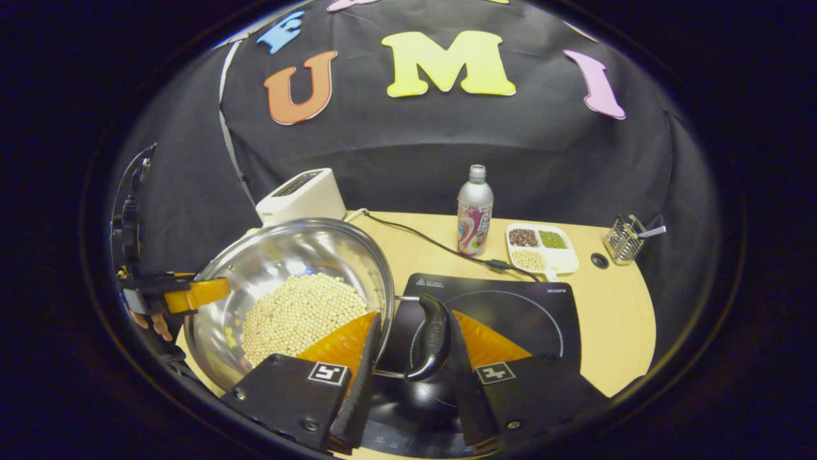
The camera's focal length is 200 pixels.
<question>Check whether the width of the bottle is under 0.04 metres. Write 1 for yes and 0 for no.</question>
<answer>0</answer>
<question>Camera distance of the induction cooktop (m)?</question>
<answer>0.235 metres</answer>
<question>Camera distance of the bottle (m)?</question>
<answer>0.350 metres</answer>
